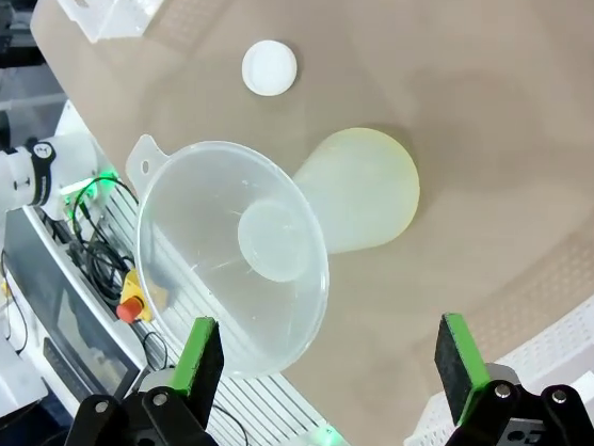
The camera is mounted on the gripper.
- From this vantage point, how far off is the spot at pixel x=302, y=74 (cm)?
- Maybe 33.8 cm.
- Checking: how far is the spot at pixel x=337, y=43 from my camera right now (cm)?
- 31.7 cm.
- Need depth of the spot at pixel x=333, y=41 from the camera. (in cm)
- That's 31.7 cm.
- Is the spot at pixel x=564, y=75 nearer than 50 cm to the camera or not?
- yes
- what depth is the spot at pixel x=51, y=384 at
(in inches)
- Around 42.5 in.
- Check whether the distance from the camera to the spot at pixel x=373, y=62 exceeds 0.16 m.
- yes
